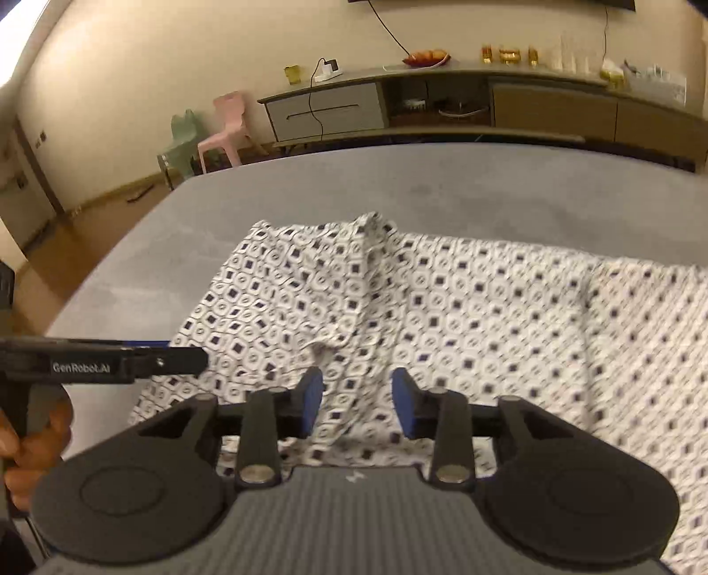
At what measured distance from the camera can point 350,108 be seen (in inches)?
54.27

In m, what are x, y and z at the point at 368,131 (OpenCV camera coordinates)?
(0.069, -0.795, 1.433)

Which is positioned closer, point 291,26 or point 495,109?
point 495,109

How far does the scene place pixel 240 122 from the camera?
190.0 cm

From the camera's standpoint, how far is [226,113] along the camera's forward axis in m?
1.89

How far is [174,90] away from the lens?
1848 millimetres

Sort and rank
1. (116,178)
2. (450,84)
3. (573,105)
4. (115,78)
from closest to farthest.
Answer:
(573,105) < (450,84) < (115,78) < (116,178)

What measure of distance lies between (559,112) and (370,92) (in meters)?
0.84

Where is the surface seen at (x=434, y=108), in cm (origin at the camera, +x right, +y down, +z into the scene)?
(38.6, -90.6, 136.2)

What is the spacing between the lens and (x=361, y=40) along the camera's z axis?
4.520ft

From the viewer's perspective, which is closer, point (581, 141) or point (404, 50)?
point (581, 141)

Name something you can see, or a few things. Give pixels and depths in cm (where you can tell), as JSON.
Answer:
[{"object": "long sideboard", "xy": [442, 105], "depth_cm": 136.3}, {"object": "puckered ridge", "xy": [323, 348]}, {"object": "pink chair", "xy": [229, 129], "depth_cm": 186.8}]

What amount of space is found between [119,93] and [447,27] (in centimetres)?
269.4

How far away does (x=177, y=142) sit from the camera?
201.9 cm

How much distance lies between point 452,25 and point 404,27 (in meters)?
0.24

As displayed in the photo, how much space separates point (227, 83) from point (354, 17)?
0.97 metres

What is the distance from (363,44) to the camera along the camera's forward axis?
4.556ft

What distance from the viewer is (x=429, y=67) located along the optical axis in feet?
4.03
